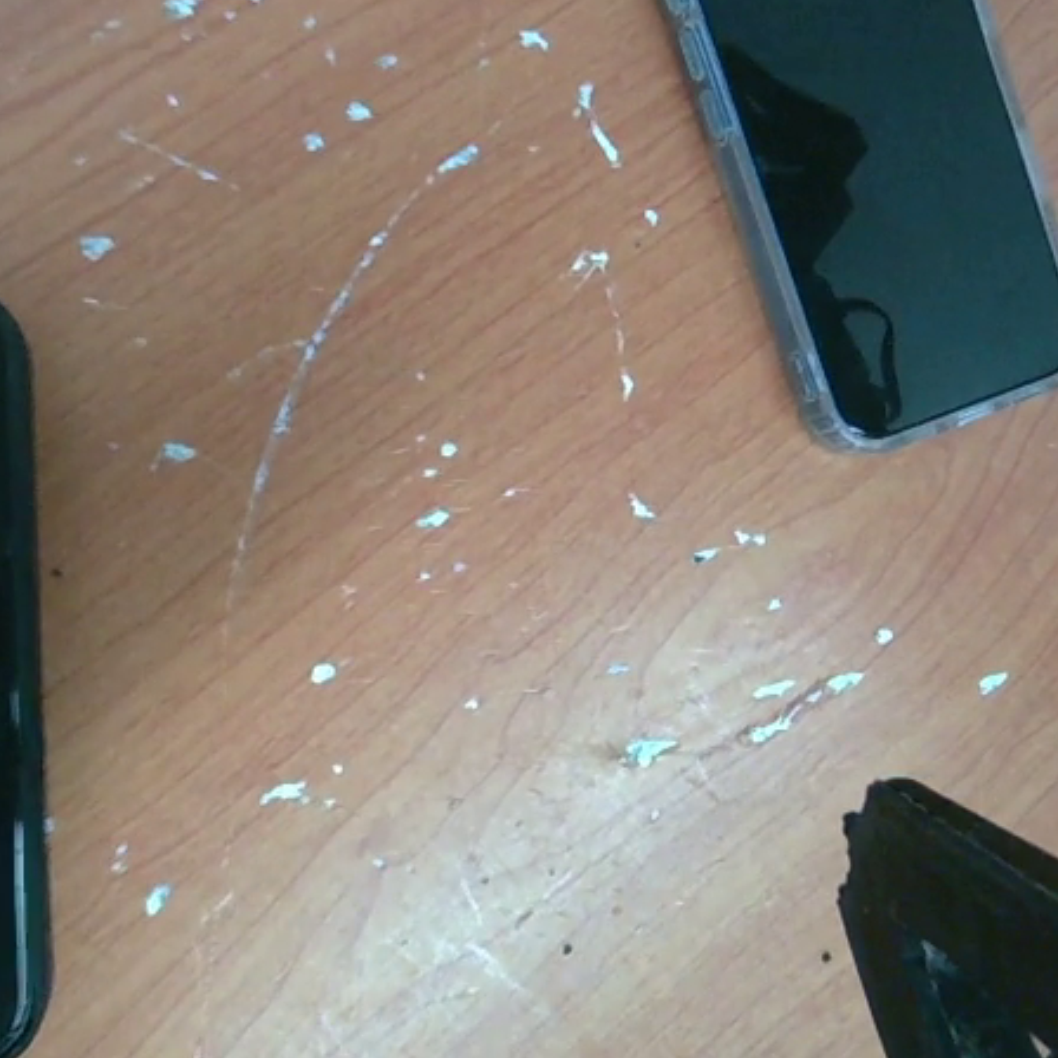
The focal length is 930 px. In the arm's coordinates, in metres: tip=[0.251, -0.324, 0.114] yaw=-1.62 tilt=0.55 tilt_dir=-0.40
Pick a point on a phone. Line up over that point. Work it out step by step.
Phone: pixel (860, 112)
Going straight down, the gripper lands at: (316, 703)
Offset right in the picture ≈ 0.126 m
Offset up in the picture ≈ 0.135 m
Picture right, in the arm's axes = (cos(yaw), sin(yaw)) = (cos(-1.62), sin(-1.62)) = (-0.049, -0.999)
Picture up, in the arm's axes = (-sin(yaw), cos(yaw)) = (0.999, -0.049)
Move = offset right · picture right + offset up · picture up = 0.126 · (-0.049, -0.999) + 0.135 · (0.999, -0.049) = (0.129, -0.132) m
New position = tip + move = (0.251, -0.324) + (0.129, -0.132) = (0.380, -0.456) m
Length of the move = √(0.129² + (-0.132)²) = 0.185 m
Lined up before the move (within 0.02 m)? 0.185 ≥ 0.02, so no
